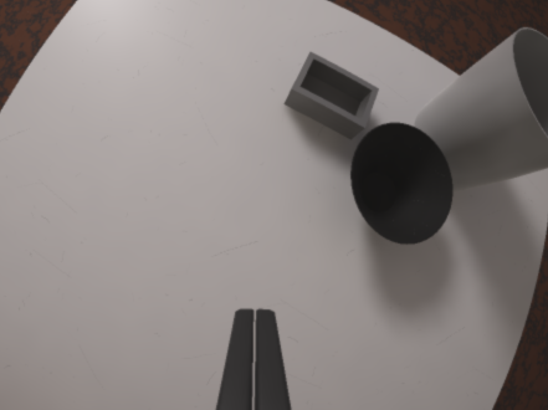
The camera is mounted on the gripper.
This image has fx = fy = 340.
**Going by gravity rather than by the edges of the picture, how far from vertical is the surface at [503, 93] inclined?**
0 degrees

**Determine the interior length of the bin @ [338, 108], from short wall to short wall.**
7.0cm

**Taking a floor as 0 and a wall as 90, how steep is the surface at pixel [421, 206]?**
58 degrees

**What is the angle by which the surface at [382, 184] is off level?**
0 degrees

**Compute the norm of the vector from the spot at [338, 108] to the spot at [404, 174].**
10.3cm

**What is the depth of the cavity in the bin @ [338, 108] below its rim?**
3.1cm

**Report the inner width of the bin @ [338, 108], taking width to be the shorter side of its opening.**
3.9cm

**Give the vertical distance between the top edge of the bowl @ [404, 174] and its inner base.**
5.7cm

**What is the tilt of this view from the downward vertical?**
13 degrees

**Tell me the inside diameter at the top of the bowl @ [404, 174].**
11.4cm

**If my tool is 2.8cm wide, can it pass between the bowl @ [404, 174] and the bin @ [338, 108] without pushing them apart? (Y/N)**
N

